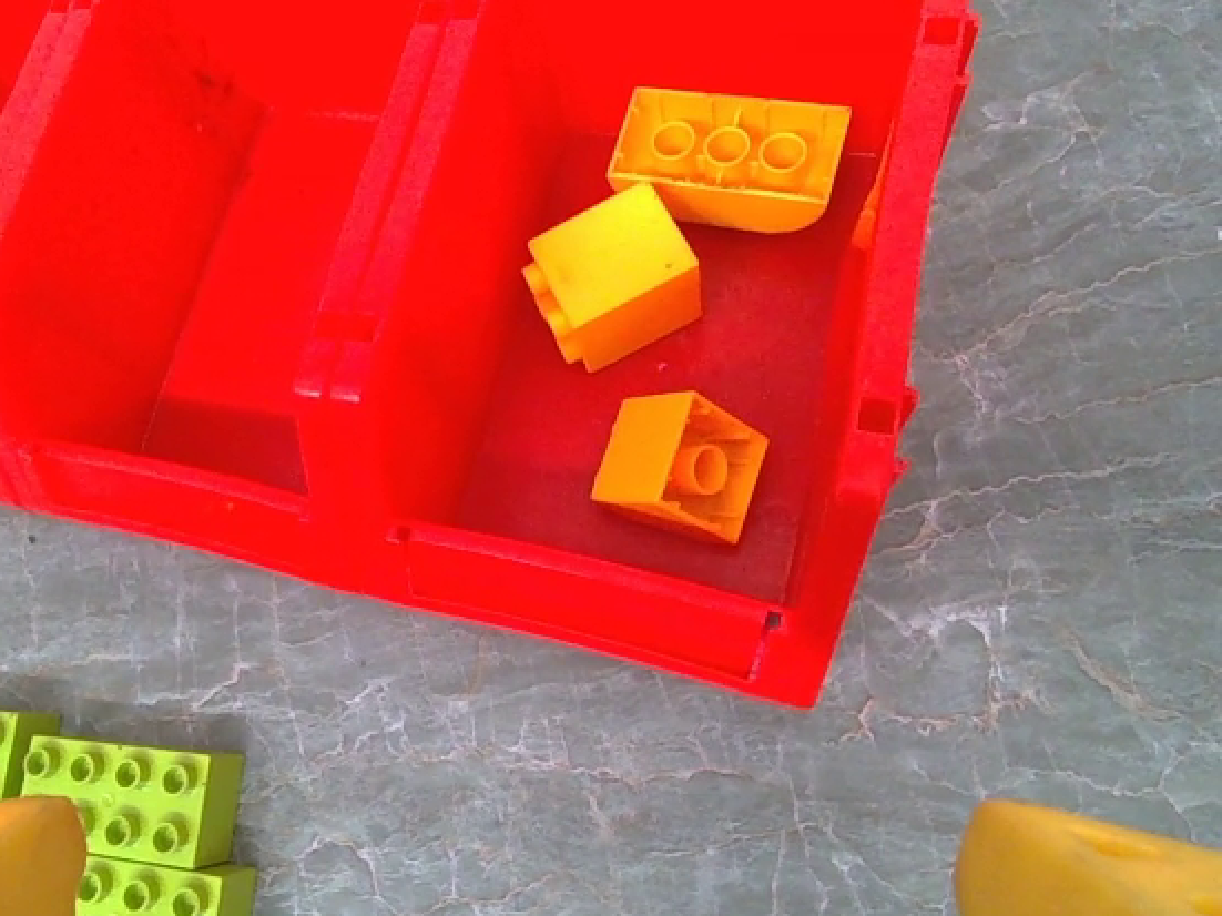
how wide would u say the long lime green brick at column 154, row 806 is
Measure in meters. ~0.032 m
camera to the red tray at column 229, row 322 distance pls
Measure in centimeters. ~30.5 cm
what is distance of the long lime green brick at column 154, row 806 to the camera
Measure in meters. ~0.250 m
